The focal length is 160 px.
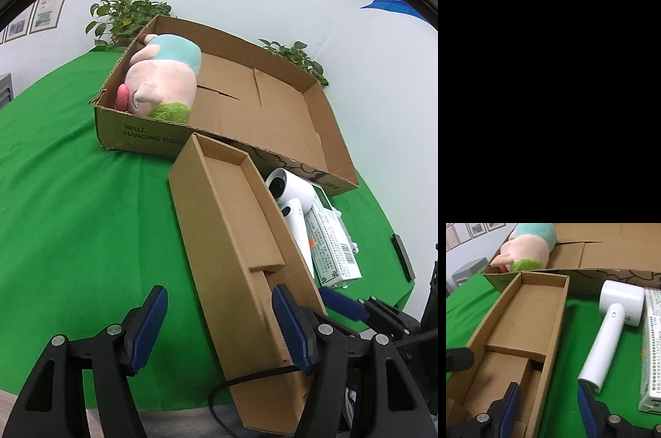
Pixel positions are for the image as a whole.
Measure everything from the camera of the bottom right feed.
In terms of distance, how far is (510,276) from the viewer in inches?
10.47

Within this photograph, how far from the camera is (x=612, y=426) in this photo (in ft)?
0.223

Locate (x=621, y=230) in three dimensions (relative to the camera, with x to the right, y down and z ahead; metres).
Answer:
(0.169, -0.250, 0.323)

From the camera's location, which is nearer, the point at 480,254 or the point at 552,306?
the point at 552,306

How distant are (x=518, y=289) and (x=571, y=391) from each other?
154mm

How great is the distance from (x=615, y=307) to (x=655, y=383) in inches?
3.96

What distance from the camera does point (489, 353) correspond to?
16.4cm

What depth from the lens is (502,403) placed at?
0.088 meters

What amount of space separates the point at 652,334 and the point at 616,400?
2.99 inches

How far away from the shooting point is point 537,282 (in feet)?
0.744

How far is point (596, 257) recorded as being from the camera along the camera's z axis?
0.296 meters

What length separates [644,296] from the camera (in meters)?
0.195

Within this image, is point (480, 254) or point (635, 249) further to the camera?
point (480, 254)

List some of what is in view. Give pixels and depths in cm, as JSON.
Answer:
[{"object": "big cardboard tray", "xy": [640, 248], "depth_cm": 27.8}, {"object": "long narrow cardboard box", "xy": [518, 330], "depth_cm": 17.2}, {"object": "plush toy", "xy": [528, 245], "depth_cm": 26.5}]

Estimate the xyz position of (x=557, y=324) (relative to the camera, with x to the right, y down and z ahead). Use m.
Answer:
(0.004, -0.006, 0.158)

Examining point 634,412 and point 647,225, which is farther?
point 647,225

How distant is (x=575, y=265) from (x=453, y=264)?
1.919 m

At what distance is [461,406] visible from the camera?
12.5 cm
